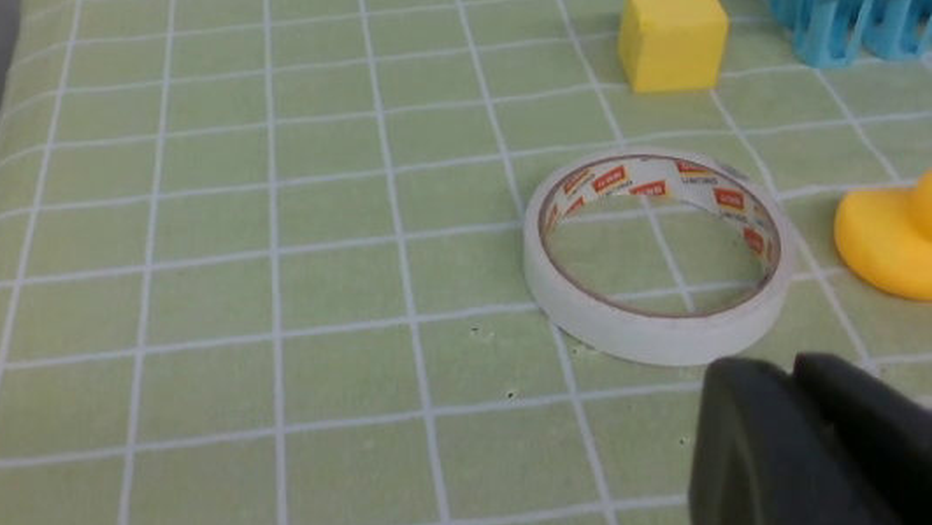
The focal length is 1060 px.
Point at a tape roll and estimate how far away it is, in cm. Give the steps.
Position in the image: (618, 329)
Edges: (525, 234), (789, 278)
Size in pixels = √((789 − 525)² + (278 − 234)²) = 268 px
Physical size ≈ 8.9 cm
Distance from the camera = focal length × physical size / size in pixels = 1060 × 8.9 / 268 = 35.2 cm
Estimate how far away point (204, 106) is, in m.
0.483
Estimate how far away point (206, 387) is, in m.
0.360
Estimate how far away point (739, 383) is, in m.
0.105
